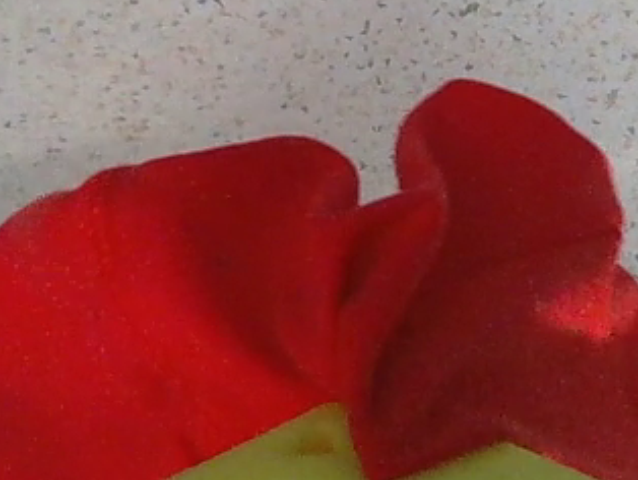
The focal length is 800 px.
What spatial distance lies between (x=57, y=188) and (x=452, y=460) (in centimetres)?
28.1

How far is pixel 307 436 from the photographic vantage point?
0.084 meters

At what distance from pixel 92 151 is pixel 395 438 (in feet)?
0.887

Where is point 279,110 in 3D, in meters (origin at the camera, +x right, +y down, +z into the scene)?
(-0.015, -0.048, 0.294)

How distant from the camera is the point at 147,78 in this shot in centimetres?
32.0

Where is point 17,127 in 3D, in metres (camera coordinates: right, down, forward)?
(-0.129, -0.049, 0.344)

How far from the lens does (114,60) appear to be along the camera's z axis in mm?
328

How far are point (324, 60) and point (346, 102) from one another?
0.78 inches

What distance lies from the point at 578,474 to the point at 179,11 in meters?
0.282

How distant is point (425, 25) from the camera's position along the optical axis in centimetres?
27.6

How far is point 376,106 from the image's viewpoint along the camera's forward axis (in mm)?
279

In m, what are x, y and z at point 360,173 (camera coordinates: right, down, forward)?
(0.015, -0.023, 0.278)

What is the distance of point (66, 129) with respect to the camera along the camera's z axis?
33.3cm

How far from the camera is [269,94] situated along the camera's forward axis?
297 mm

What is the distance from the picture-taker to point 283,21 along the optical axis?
29.9 centimetres

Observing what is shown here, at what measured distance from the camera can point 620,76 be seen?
0.247m
